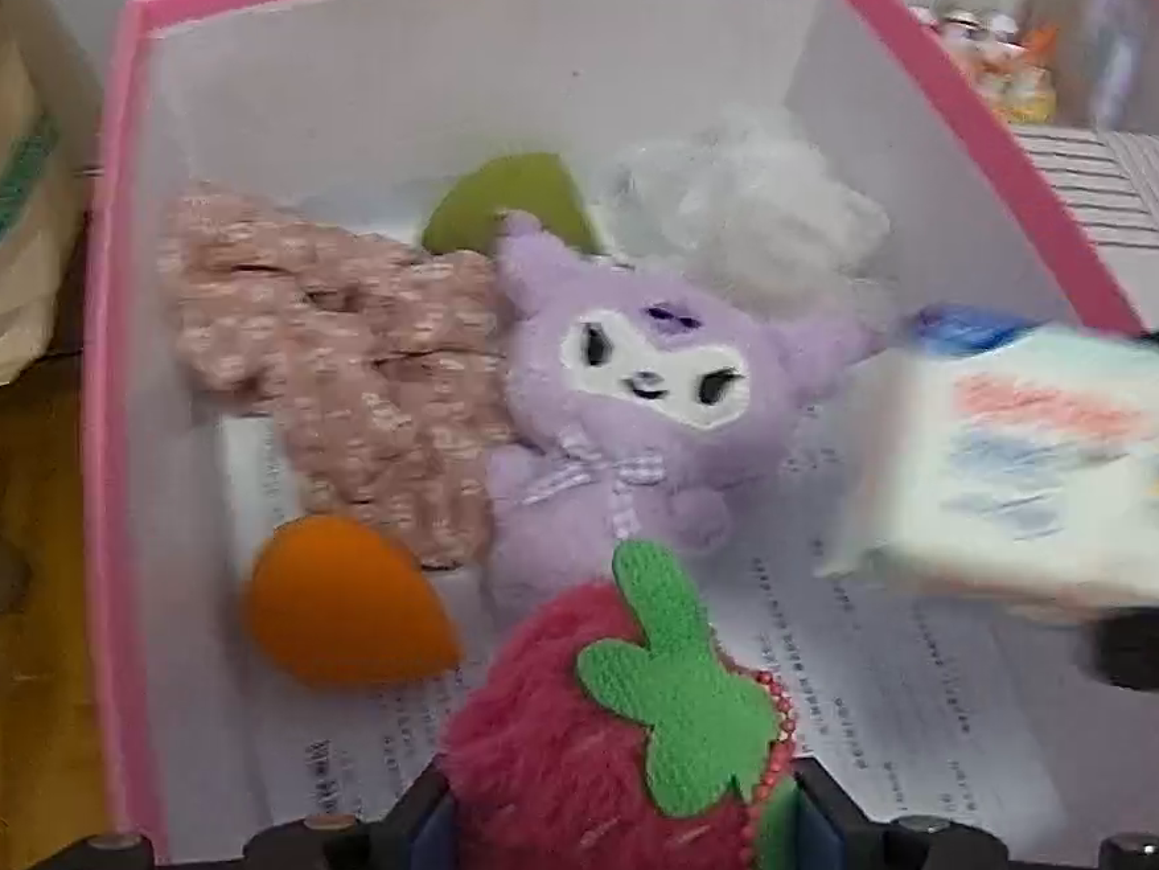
> After a horizontal mirror of the image, is the red plush strawberry at (612,792) found to the right or left of the orange sponge?
left
> Tapping the orange sponge on its left edge sends it which way, toward the centre or away from the centre of the image?
toward the centre
> Would the NumPy slice img[:, :img.shape[1] // 2] include the pink floral cloth at (348,369)?
yes
> Imagine walking toward the camera from a point far beyond both objects along its line of sight. Which would you reach first, the purple plush or the red plush strawberry at (612,792)?
the purple plush
